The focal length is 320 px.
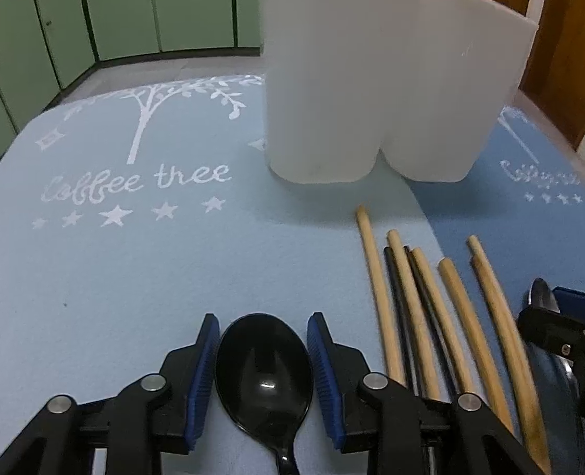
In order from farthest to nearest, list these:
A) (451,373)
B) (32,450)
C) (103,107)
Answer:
(103,107)
(451,373)
(32,450)

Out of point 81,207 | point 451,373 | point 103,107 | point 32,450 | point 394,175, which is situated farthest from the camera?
point 103,107

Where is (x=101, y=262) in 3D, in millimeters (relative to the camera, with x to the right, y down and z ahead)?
(-95, 13, 139)

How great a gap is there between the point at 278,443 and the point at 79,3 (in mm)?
2210

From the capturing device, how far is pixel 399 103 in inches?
6.11

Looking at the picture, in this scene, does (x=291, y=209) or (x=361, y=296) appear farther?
(x=291, y=209)

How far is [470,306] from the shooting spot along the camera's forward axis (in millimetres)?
134

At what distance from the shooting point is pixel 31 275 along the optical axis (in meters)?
0.129

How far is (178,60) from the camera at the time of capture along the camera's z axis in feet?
5.285

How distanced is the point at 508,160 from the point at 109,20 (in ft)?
6.946

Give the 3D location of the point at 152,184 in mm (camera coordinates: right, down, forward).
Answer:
(-83, -32, 175)

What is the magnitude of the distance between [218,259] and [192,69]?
1710 mm

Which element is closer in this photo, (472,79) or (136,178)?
(472,79)

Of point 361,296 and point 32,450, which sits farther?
point 361,296

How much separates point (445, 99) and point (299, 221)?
10.5cm

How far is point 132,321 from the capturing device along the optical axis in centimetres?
12.3

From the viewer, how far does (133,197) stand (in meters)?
0.167

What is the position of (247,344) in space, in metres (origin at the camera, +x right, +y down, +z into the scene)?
(-0.016, 0.039, 0.111)

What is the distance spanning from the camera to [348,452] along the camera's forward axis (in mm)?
67

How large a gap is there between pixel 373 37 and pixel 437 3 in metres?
0.037

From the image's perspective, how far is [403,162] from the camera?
7.43 inches

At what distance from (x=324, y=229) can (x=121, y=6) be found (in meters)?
2.034

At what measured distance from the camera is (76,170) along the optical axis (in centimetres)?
18.0
